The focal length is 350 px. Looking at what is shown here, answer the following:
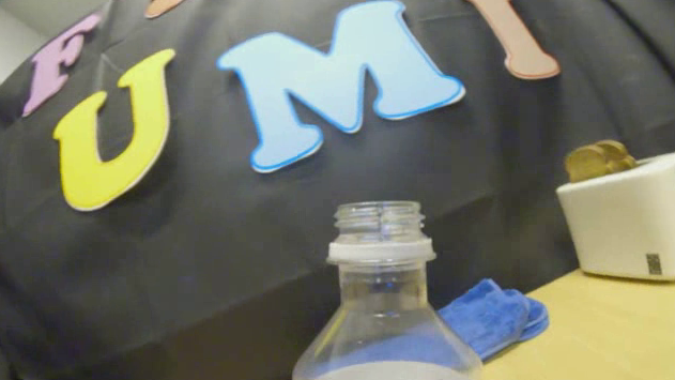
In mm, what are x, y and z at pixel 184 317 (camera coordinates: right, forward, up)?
(-269, 504, -228)

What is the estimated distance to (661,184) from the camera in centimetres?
26.2

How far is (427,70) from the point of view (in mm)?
557

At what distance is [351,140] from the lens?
541 millimetres

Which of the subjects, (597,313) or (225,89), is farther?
(225,89)

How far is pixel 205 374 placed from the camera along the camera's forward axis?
1.601ft

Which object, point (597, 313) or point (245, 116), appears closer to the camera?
point (597, 313)

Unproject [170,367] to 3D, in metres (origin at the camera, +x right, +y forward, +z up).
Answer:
(-0.321, 0.491, -0.340)

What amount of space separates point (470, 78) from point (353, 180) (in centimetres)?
30.0

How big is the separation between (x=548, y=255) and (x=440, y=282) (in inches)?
7.89

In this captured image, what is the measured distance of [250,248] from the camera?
0.520 metres

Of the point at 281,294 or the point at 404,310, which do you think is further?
the point at 281,294

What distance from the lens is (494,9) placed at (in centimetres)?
59.1

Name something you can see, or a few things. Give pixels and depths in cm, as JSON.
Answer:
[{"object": "white toaster", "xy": [641, 212], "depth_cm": 29.1}]

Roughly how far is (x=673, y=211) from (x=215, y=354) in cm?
71.3

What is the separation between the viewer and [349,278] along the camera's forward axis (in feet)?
0.341

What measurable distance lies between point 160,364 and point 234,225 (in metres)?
0.331

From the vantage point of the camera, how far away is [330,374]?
89 millimetres
